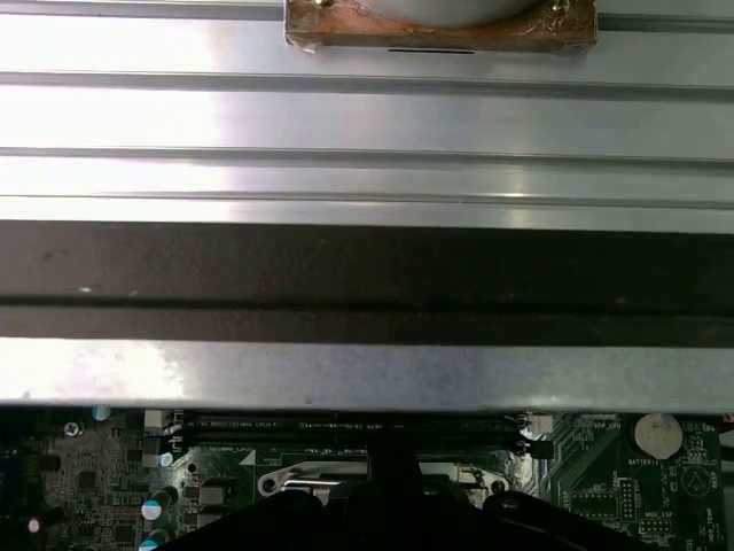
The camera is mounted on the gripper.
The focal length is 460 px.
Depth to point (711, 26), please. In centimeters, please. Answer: 24.0 centimetres
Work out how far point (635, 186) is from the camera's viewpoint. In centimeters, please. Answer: 23.3 centimetres
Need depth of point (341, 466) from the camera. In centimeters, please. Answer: 18.6 centimetres
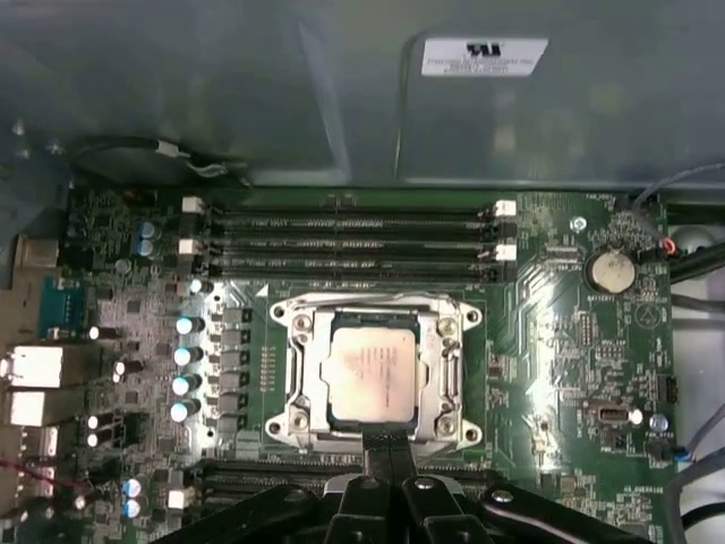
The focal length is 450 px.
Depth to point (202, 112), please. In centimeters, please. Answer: 15.6 centimetres
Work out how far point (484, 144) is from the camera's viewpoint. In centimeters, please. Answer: 17.4 centimetres
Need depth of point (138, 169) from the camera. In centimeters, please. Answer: 20.7 centimetres
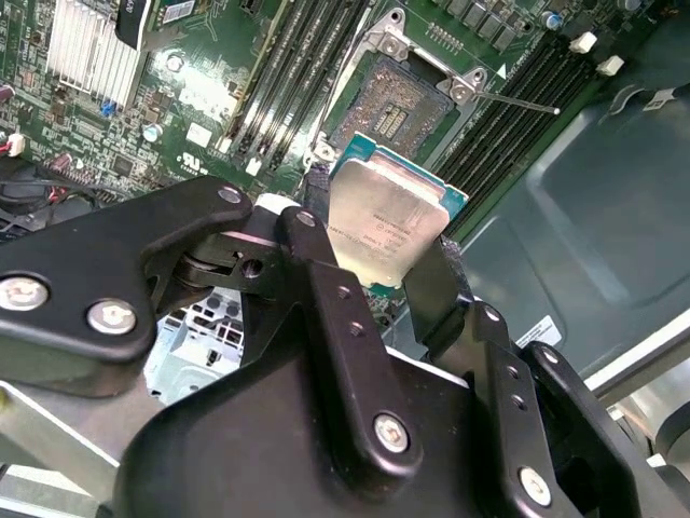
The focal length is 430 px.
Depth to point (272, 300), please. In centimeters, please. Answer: 11.0 centimetres
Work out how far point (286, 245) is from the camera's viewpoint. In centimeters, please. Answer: 10.1 centimetres
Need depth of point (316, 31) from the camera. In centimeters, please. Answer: 22.5 centimetres
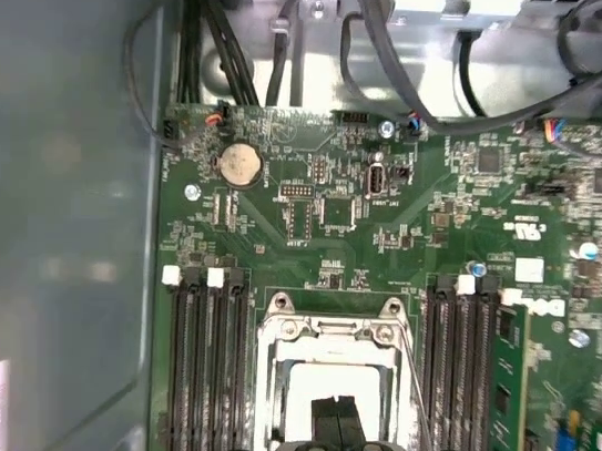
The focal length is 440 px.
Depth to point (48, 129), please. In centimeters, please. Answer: 13.2 centimetres
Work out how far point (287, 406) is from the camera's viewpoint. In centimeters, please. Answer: 20.7 centimetres
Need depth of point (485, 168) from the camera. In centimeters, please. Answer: 21.6 centimetres
